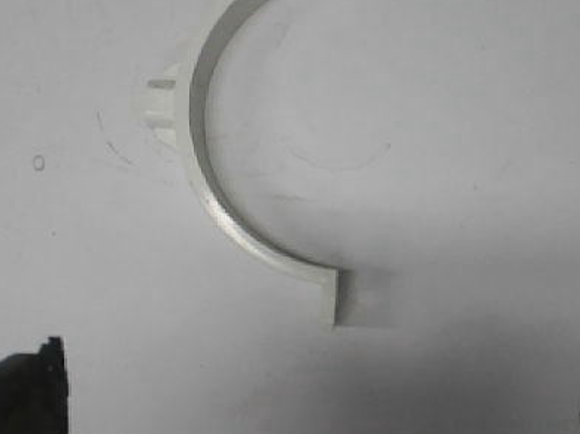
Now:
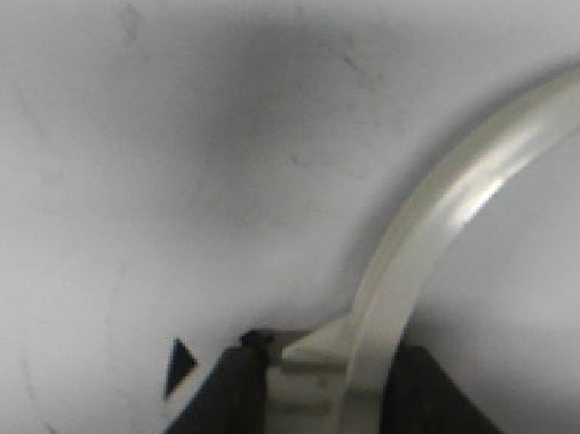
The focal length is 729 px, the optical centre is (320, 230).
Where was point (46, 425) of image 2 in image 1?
[106, 140]
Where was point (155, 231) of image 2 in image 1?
[151, 51]
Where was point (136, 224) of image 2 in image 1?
[143, 48]
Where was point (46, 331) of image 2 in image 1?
[106, 98]
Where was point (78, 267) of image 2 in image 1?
[119, 69]
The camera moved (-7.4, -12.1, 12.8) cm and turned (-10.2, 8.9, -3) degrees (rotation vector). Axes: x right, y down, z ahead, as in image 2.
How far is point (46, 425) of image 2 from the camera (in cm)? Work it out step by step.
Same point in image 1: (106, 140)
Lens distortion: small
Corrected for the turn = (106, 140) rotated by (10.2, -8.9, 3) degrees = (-27, -22)
Shift in y = -22 - 425 = -447 px
Pixels from centre = -22 - 230 = -252 px
Depth = (focal length × move down - pixels from centre × move ahead) / shift = (729 × (-12.1) - (-252) × 12.8) / (-447) = (-8820.9 - (-3225.6)) / (-447) = -5595.3 / (-447) = 12.5 cm
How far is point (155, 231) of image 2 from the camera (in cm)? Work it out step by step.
Same point in image 1: (151, 51)
Lens distortion: small
Corrected for the turn = (151, 51) rotated by (10.2, -8.9, 3) degrees = (25, -121)
Shift in y = -121 - 231 = -352 px
Pixels from centre = -121 - 230 = -351 px
Depth = (focal length × move down - pixels from centre × move ahead) / shift = (729 × (-12.1) - (-351) × 12.8) / (-352) = (-8820.9 - (-4492.8)) / (-352) = -4328.1 / (-352) = 12.3 cm
